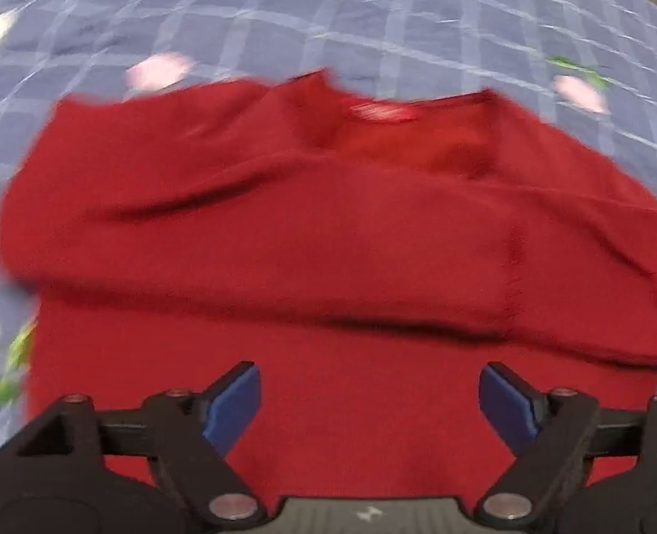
> Compute the depth of the blue checked quilt at (305,10) in camera coordinates.
38.0 centimetres.
> Estimate how far from the lens the spot at pixel (533,285) is.
27.1 centimetres.
> Please verify whether the lens is less than 14 centimetres from the spot at pixel (34,180).
No.
> Need the farther of the spot at pixel (390,504) and the spot at pixel (238,262) from the camera.
The spot at pixel (238,262).
> which of the spot at pixel (51,326) and the spot at pixel (543,107) does the camera see from farther away
The spot at pixel (543,107).
